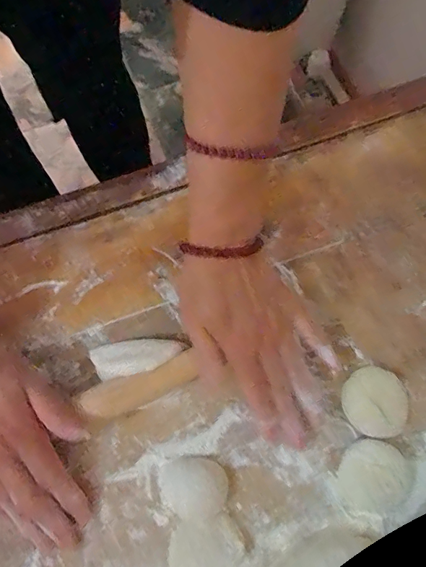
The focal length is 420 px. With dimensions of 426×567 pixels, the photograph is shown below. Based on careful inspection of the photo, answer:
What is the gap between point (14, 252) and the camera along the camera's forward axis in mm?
399

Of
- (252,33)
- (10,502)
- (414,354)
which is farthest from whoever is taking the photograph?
(414,354)

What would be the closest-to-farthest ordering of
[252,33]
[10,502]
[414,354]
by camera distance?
[252,33]
[10,502]
[414,354]

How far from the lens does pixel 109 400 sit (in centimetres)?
36.4

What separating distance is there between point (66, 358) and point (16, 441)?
0.268 ft

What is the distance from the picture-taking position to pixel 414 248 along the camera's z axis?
0.408 m

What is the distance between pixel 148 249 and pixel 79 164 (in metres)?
0.849

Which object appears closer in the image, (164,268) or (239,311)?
(239,311)

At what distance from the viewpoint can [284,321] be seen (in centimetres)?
33.6

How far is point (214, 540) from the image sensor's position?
0.319m

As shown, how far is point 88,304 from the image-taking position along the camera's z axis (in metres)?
0.384

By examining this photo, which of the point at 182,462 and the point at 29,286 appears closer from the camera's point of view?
the point at 182,462

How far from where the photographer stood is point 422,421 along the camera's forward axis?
0.359m

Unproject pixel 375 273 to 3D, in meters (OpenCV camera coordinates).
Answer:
(0.156, -0.009, 0.400)

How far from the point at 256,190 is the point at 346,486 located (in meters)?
0.275

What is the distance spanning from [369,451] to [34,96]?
44.47 inches

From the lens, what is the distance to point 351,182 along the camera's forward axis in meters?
0.430

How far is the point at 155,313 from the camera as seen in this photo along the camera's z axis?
38.5cm

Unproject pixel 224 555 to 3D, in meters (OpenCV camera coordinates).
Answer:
(0.008, 0.206, 0.314)

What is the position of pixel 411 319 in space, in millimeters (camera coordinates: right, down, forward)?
(185, 34, 387)

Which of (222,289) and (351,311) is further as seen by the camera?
(351,311)

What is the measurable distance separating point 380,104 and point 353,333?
26.3 cm

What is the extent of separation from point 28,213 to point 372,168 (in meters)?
0.362
